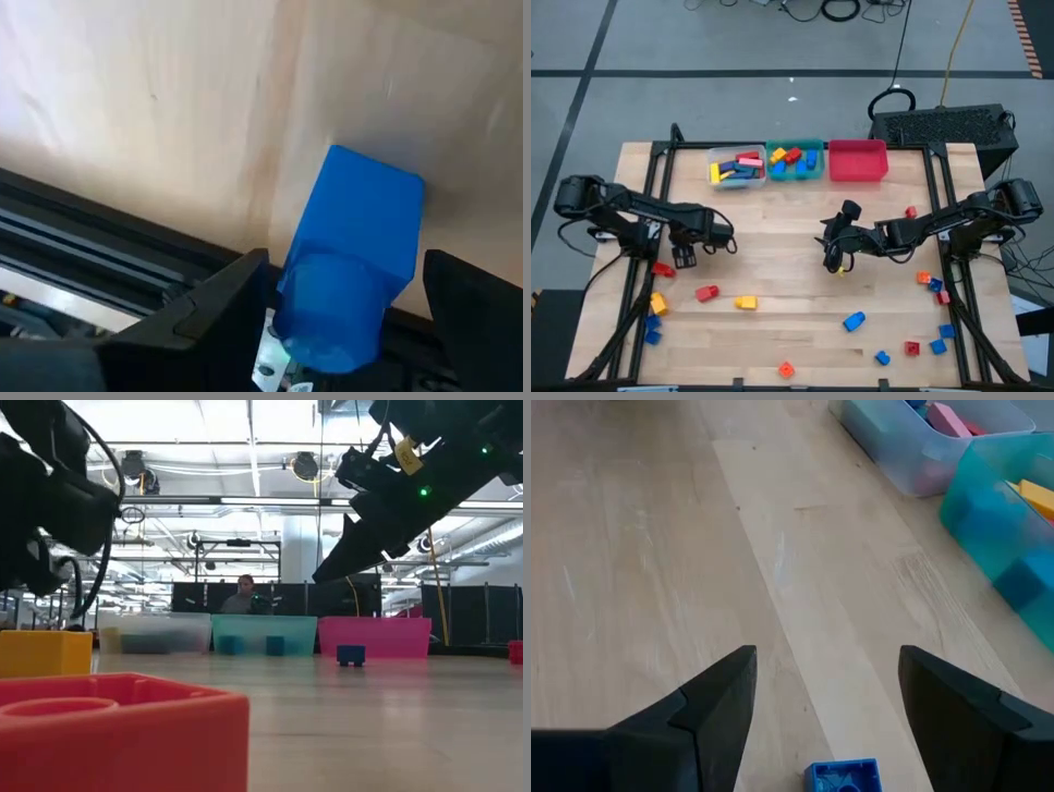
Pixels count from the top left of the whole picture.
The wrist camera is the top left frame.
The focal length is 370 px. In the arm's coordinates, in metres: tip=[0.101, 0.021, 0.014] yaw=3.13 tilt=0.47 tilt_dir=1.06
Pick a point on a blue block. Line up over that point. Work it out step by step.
Blue block: pixel (357, 261)
Going straight down, the gripper lands at: (359, 209)
Offset right in the picture ≈ 0.004 m
Offset up in the picture ≈ 0.019 m (measured in the arm's xy plane; from this camera angle, the point appears below the landing spot)
Picture right, in the arm's axes = (cos(yaw), sin(yaw)) = (cos(3.13), sin(3.13)) = (-1.000, 0.012)
Picture up, in the arm's axes = (-sin(yaw), cos(yaw)) = (-0.012, -1.000)
Move = offset right · picture right + offset up · picture up = 0.004 · (-1.000, 0.012) + 0.019 · (-0.012, -1.000) = (-0.004, -0.019) m
Target = tip + move = (0.101, 0.021) + (-0.004, -0.019) = (0.097, 0.002) m
Distance to move = √((-0.004)² + (-0.019)²) = 0.019 m
Lined up before the move (within 0.02 m)? 0.019 < 0.02, so yes
